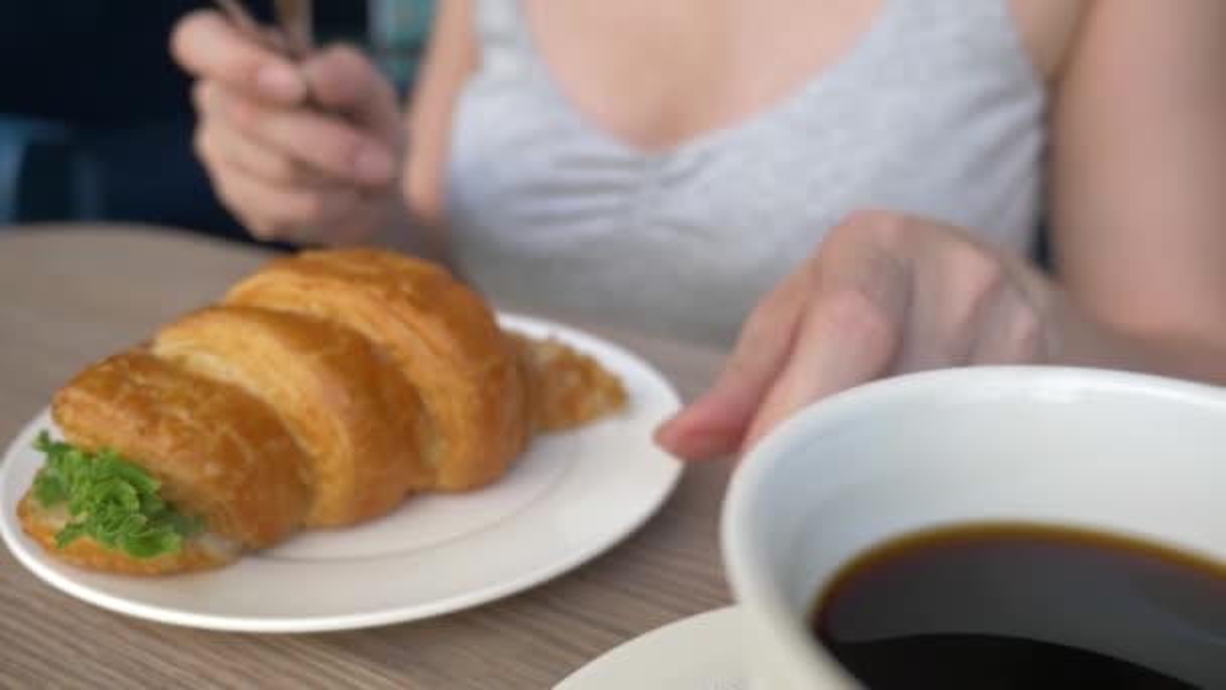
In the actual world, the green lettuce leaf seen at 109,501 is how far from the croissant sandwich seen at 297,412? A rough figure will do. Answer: approximately 6 centimetres
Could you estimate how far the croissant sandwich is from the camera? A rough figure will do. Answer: approximately 47 centimetres
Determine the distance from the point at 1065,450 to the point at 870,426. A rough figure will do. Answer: approximately 4 centimetres
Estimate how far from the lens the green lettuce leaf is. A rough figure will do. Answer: approximately 42 centimetres
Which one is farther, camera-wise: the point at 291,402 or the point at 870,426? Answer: the point at 291,402
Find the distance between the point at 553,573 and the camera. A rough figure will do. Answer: approximately 43 centimetres
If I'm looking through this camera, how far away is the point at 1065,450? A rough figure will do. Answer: approximately 33 centimetres
